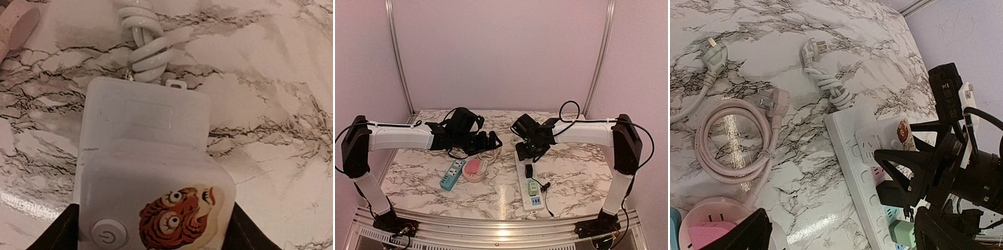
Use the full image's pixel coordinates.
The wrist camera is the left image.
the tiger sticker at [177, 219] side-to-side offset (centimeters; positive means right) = 1.1
